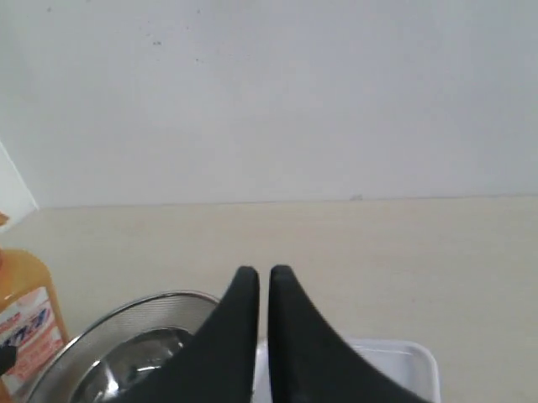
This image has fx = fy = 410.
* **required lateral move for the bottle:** Left.
